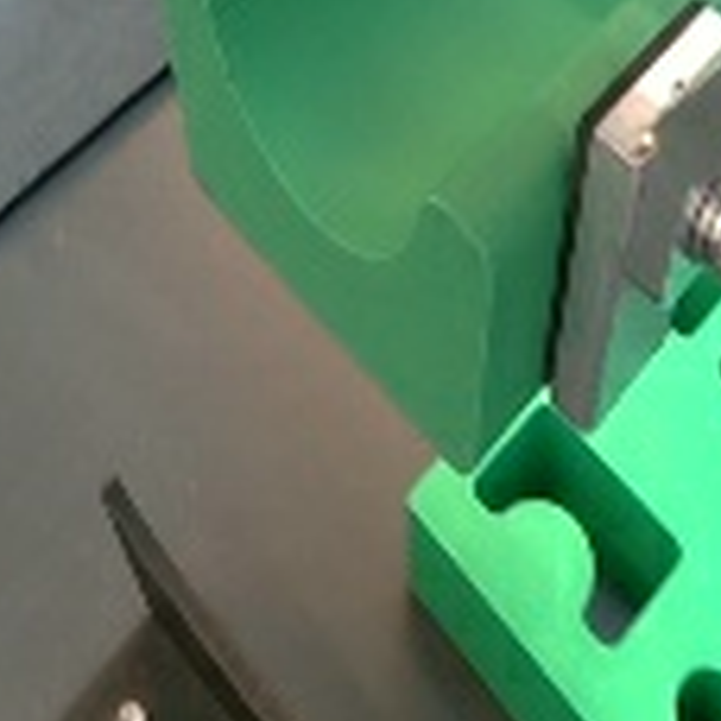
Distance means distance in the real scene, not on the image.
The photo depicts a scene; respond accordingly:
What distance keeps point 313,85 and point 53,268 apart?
1.068ft

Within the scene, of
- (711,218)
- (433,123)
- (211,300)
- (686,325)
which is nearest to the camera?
(711,218)

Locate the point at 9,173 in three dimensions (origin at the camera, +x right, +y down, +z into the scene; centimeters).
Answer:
(-15.9, -6.3, 45.2)

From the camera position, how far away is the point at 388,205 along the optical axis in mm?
137

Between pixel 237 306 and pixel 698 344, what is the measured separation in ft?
0.629

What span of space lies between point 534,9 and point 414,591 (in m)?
0.240

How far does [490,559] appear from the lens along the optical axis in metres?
0.317

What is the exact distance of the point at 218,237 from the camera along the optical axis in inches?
17.54

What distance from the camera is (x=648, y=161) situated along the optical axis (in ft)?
0.342

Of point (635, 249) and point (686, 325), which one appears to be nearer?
point (635, 249)

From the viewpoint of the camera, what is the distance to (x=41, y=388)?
1.364 ft

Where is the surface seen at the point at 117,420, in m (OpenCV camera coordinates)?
(-0.099, 0.019, 0.407)

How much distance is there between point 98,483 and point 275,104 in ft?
0.903

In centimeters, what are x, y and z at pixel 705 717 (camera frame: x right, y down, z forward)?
(11.2, 8.7, 31.6)

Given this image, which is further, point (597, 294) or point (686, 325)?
point (686, 325)

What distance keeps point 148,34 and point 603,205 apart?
0.407 m

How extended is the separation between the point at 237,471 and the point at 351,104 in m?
0.262

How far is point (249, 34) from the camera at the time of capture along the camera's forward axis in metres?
0.145

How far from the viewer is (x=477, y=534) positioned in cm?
32.1

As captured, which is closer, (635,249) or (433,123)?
(635,249)

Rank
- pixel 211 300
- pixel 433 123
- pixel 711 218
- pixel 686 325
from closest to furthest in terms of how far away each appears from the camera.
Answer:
1. pixel 711 218
2. pixel 433 123
3. pixel 686 325
4. pixel 211 300

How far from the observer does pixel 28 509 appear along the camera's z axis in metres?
0.392

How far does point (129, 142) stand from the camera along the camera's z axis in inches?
18.64
